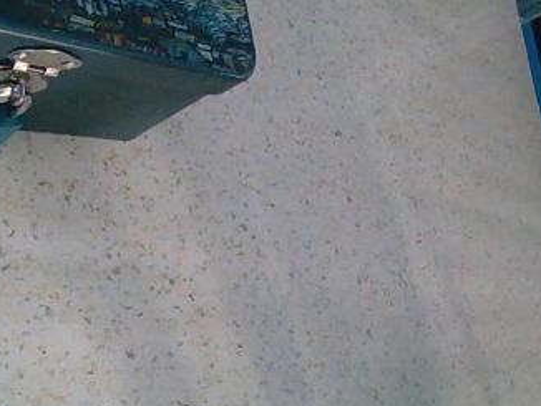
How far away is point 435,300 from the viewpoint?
0.457 metres

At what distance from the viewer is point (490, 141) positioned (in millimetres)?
612

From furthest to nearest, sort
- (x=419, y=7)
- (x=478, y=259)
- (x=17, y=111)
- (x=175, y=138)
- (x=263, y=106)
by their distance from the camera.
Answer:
(x=419, y=7) → (x=478, y=259) → (x=263, y=106) → (x=175, y=138) → (x=17, y=111)

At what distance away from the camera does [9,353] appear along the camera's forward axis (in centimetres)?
22.5

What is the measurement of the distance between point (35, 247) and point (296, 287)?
0.496 feet

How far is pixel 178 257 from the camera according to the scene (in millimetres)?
296

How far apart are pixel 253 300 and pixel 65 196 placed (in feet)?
0.362

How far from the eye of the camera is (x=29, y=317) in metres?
0.235

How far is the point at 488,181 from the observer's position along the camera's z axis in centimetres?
58.4

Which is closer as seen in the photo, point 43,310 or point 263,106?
point 43,310

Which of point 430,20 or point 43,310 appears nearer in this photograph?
point 43,310

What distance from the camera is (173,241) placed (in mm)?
296

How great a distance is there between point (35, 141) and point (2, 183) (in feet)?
0.080

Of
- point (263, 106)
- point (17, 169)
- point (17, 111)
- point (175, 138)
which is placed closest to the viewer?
point (17, 111)

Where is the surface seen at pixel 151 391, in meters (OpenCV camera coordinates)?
(-0.050, 0.079, 0.264)

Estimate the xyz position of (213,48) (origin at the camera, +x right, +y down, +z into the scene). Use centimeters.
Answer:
(-2.1, -5.6, 23.9)

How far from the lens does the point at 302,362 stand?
33.8cm

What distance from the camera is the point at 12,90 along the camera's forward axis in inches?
8.21

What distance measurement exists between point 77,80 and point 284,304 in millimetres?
170

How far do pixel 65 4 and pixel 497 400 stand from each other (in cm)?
42.7

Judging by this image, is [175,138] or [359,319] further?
[359,319]

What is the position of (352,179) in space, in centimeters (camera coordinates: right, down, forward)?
(5.3, -1.4, 42.2)

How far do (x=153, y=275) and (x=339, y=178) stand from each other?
0.548 ft
